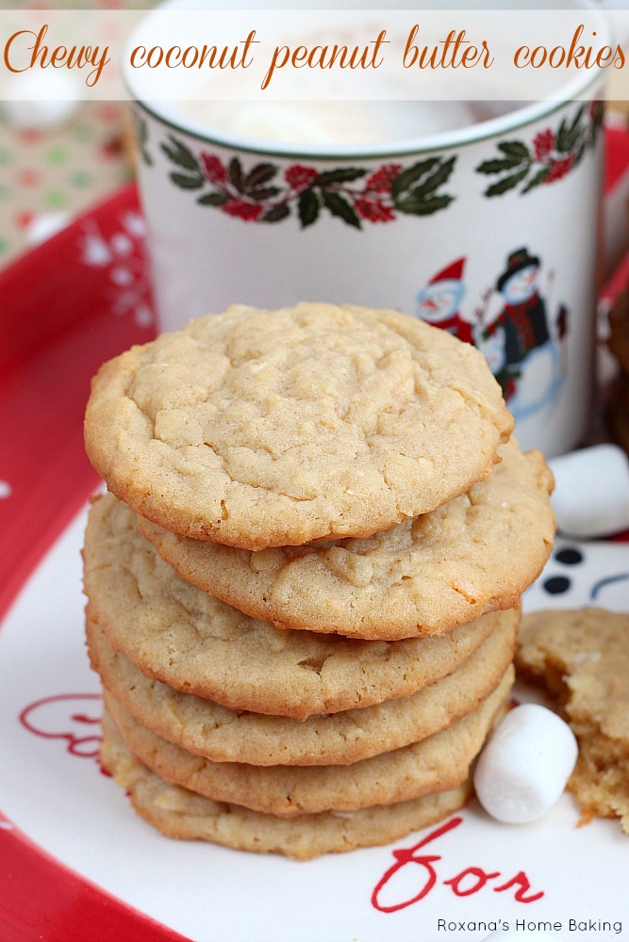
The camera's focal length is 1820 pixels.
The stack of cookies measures 68 mm across.
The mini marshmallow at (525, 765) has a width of 14 mm.
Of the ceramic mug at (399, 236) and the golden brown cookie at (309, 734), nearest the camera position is the golden brown cookie.
